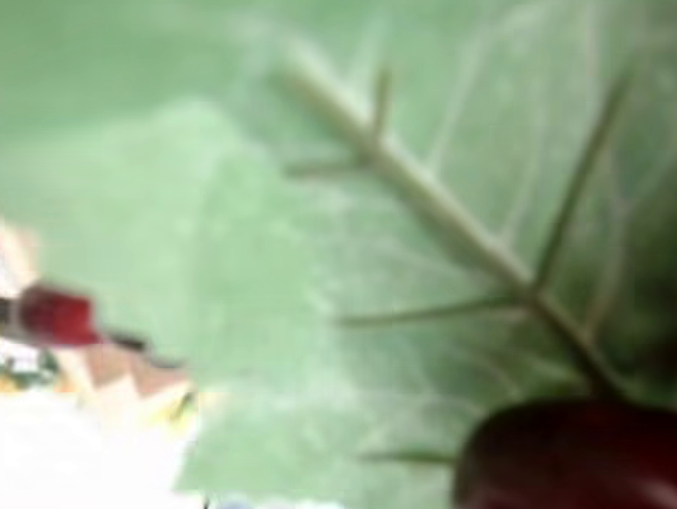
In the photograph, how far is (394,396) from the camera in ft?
0.312

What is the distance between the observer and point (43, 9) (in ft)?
0.311

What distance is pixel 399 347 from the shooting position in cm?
9.0

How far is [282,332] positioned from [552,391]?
2.00 inches

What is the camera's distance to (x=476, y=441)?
0.212ft

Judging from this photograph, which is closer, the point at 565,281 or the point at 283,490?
the point at 565,281

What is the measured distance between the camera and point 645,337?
2.42 inches

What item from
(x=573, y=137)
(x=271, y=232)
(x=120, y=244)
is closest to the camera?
(x=573, y=137)

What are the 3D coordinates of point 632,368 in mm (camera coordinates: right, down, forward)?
(41, 16, 65)

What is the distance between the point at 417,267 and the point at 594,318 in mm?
28

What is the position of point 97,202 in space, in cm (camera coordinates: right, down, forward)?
(-5.4, -1.2, 10.2)

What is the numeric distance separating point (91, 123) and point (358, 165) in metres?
0.057

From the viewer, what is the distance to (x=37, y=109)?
0.347 feet

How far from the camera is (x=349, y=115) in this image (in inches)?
2.60

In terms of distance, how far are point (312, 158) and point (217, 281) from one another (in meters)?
0.032

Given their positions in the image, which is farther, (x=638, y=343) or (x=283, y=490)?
(x=283, y=490)

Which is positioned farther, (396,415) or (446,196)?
(396,415)

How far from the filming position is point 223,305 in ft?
0.297

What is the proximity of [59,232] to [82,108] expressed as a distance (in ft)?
0.116

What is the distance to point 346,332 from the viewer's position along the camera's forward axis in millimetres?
92

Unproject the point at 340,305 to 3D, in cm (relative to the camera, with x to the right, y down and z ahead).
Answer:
(0.0, 1.0, 8.9)

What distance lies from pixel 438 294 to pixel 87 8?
0.087 m

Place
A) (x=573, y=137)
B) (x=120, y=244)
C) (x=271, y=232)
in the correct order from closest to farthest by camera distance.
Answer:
(x=573, y=137), (x=271, y=232), (x=120, y=244)
